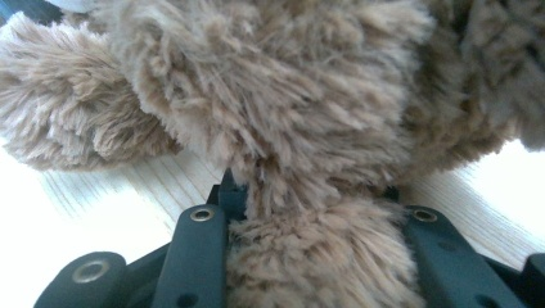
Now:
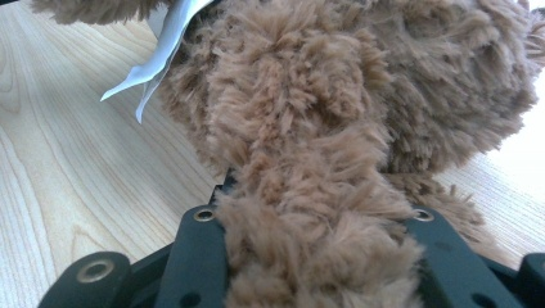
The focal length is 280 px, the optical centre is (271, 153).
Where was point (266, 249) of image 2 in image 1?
moved
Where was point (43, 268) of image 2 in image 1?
out of view
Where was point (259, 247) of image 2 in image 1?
moved
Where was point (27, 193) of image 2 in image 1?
out of view
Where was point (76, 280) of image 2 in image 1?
on the gripper
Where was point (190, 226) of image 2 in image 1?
on the gripper
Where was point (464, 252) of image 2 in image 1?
on the gripper
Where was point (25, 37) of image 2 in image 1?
out of view
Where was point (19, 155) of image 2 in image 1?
out of view
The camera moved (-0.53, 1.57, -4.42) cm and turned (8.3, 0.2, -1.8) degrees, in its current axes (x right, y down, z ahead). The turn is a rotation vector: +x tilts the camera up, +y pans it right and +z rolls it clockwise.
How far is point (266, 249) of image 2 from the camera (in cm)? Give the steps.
Same point in image 1: it moved, so can't triangulate
Depth by eye: about 6.3 cm
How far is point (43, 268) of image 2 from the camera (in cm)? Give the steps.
Same point in image 1: out of view, so can't triangulate
Depth by eye: about 13.2 cm
